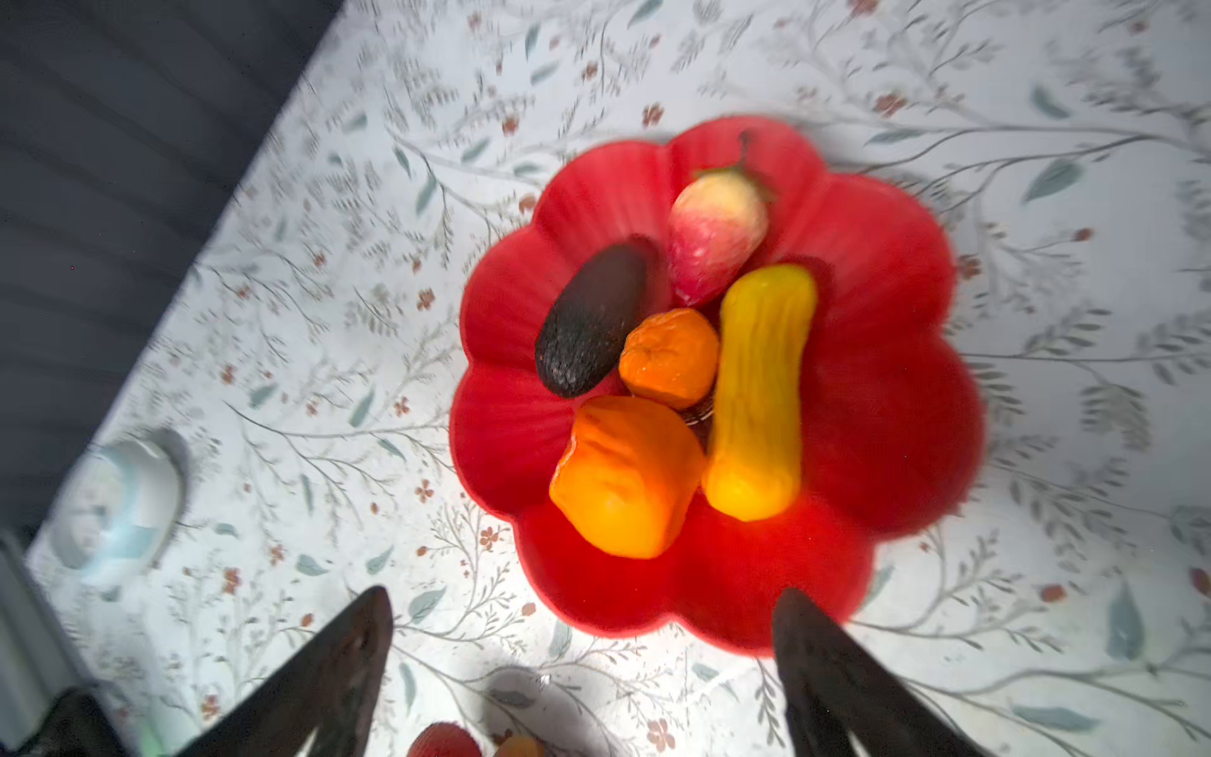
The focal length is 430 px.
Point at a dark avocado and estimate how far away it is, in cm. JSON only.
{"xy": [595, 313], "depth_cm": 23.2}
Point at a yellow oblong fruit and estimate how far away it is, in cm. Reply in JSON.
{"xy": [754, 458], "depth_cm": 19.5}
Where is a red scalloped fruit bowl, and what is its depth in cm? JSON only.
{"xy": [893, 427], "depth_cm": 19.0}
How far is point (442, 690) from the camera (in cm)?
25.7
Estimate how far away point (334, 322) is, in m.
0.355
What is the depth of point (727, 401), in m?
0.204
